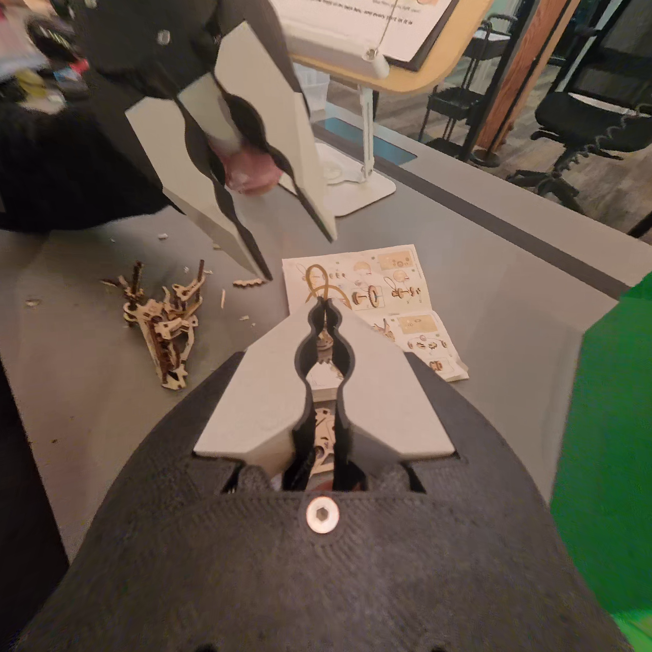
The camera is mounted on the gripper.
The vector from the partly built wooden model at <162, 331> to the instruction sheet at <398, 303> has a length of 23.7 centimetres.
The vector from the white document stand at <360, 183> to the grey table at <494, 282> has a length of 27.4 centimetres.
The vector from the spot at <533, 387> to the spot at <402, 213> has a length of 30.3 centimetres.
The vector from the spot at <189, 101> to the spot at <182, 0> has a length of 3.6 centimetres.
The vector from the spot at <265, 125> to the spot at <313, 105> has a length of 71.0 centimetres.
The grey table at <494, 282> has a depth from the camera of 35.5 centimetres.
